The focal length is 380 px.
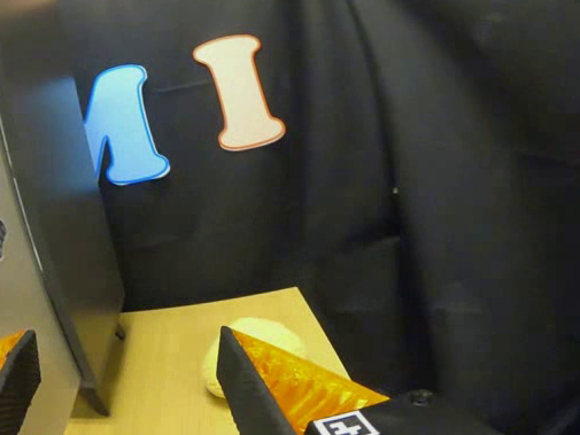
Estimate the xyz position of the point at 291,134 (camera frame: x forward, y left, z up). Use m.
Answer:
(0.836, -0.010, 0.211)

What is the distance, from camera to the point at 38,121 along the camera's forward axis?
0.34 meters

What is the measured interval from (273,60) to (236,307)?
632 millimetres

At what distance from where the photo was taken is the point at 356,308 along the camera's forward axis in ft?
2.99

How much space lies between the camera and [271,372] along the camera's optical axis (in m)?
0.12

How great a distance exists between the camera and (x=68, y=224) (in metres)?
0.41

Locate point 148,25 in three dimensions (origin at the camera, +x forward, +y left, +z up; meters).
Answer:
(0.685, 0.280, 0.496)

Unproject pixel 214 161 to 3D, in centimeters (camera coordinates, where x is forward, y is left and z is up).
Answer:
(79.3, 16.5, 14.1)

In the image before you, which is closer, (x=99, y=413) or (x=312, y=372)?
(x=312, y=372)

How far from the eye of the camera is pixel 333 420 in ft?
0.28

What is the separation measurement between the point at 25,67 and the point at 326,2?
0.71 metres

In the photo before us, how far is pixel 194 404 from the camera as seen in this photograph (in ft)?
1.59

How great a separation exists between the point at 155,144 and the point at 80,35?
0.34 meters

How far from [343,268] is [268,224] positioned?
0.23 meters

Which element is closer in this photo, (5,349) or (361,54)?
(5,349)

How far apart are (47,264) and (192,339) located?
0.40 m

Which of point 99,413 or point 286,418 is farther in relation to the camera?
point 99,413

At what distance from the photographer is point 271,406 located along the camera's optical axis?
98 millimetres

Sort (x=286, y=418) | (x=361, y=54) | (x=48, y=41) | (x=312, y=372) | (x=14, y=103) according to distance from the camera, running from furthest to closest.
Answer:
1. (x=361, y=54)
2. (x=48, y=41)
3. (x=14, y=103)
4. (x=312, y=372)
5. (x=286, y=418)

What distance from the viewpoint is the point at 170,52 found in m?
0.71

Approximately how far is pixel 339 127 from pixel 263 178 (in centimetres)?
22.0

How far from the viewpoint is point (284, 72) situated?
803mm

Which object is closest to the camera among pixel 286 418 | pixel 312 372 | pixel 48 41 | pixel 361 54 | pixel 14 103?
pixel 286 418
